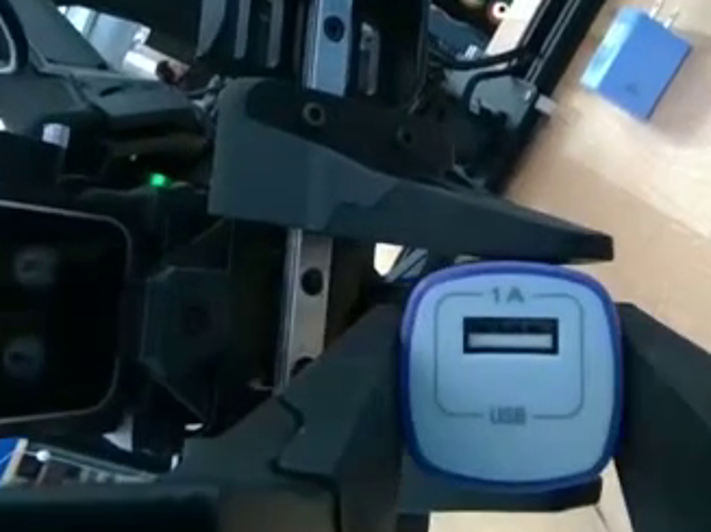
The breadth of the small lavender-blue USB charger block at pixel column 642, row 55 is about 2.0 inches.
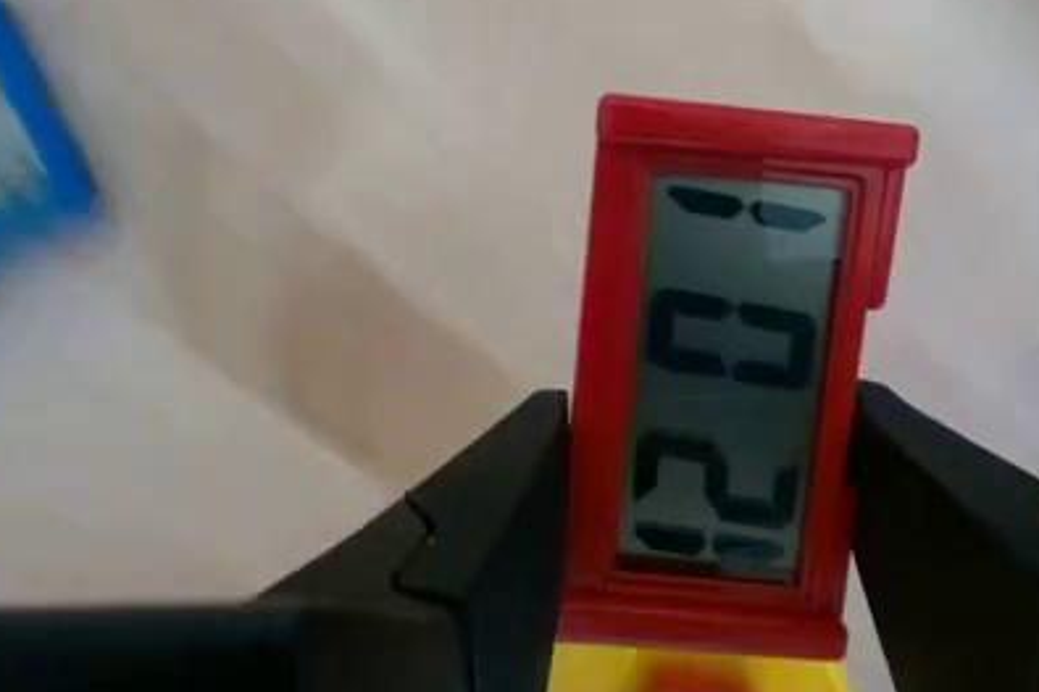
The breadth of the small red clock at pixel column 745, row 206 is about 1.2 inches.
